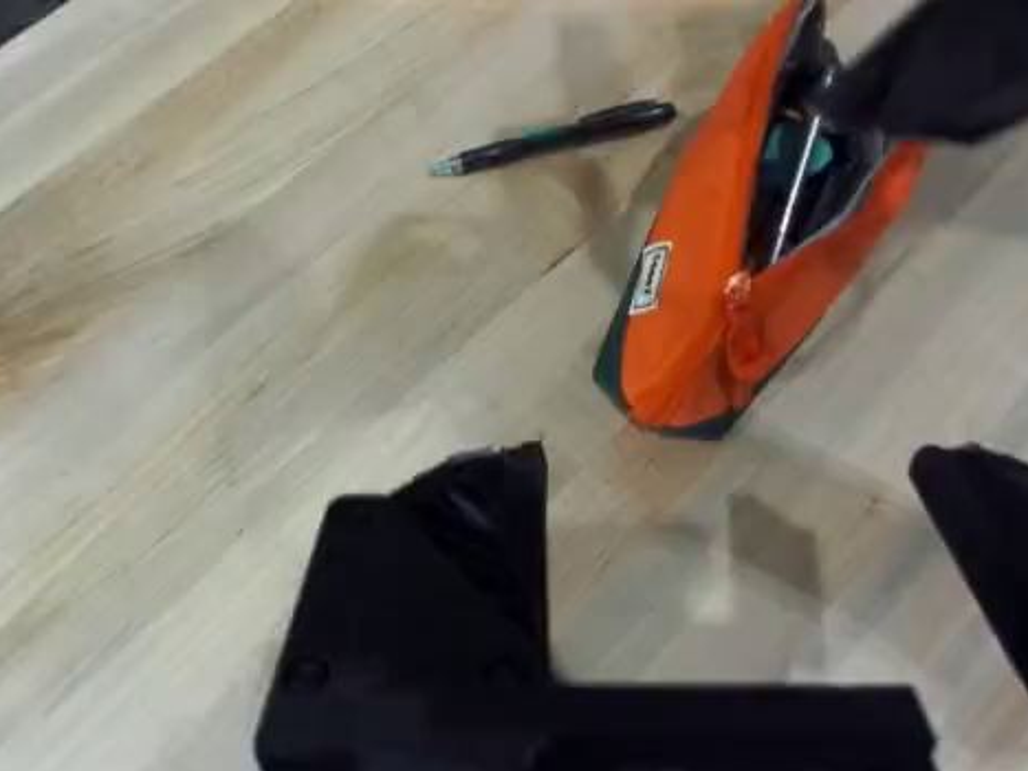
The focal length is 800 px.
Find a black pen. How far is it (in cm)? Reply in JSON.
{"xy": [628, 120], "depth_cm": 46.1}
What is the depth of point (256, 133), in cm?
45.5
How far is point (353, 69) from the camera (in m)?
0.469
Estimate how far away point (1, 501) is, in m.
0.396
